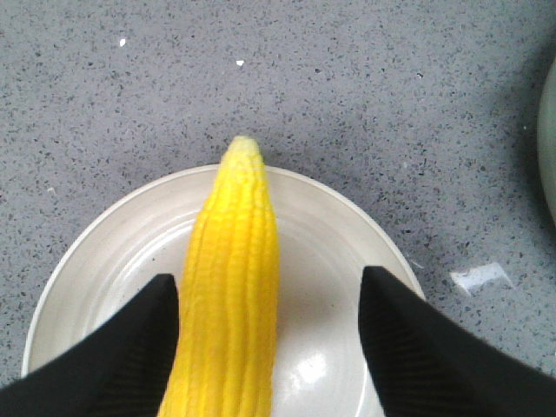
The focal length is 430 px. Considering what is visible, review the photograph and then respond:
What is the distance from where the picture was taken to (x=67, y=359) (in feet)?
0.25

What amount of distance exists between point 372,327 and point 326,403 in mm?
137

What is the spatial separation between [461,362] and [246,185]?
141 millimetres

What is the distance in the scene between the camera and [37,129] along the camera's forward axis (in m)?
0.26

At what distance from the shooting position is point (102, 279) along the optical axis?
228mm

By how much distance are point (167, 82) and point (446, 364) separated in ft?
0.78

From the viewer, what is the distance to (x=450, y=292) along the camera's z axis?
24.4cm

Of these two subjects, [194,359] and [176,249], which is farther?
[176,249]

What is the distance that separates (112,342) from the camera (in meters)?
0.08

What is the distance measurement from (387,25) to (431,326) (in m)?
0.24

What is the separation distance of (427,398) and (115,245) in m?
0.19

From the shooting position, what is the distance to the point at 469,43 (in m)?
0.28

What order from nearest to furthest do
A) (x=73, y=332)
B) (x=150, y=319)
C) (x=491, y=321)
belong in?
(x=150, y=319) < (x=73, y=332) < (x=491, y=321)

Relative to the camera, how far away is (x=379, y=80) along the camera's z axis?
0.27m

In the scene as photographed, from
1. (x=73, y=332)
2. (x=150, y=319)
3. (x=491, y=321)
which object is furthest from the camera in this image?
(x=491, y=321)

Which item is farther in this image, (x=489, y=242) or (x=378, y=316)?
(x=489, y=242)

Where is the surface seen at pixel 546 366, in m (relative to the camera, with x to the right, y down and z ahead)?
(0.152, 0.095, 0.236)

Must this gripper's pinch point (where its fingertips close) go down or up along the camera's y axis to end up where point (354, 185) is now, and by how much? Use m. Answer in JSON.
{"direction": "up", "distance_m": 0.034}

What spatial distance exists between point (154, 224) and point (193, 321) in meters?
0.07

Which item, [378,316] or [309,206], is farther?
[309,206]

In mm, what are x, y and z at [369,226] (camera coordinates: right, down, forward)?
(53, 18, 224)

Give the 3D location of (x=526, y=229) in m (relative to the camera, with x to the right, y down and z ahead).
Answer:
(0.151, 0.022, 0.252)

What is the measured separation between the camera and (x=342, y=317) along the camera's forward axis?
23.4 cm

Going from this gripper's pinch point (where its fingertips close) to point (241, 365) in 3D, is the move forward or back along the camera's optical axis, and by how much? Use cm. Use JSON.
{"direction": "forward", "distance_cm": 5.6}

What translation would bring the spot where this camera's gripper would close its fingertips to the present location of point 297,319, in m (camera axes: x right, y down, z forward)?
(0.016, 0.039, 0.114)

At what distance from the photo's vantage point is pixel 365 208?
0.25m

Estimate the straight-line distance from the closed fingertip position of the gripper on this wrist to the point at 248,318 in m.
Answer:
0.07
